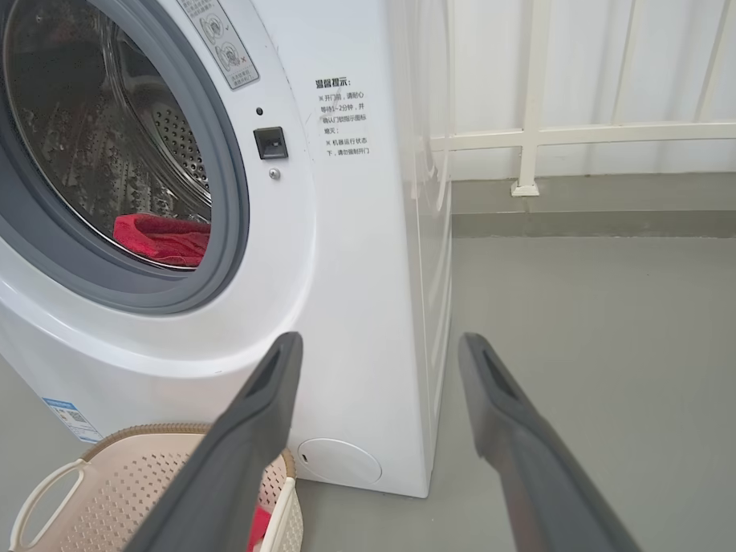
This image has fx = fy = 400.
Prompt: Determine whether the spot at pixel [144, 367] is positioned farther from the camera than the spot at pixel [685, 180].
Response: no

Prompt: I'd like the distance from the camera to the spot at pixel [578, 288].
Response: approx. 0.762 m

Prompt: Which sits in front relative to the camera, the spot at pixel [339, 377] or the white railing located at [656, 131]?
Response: the spot at pixel [339, 377]

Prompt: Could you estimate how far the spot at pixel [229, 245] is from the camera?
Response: approx. 0.325 m

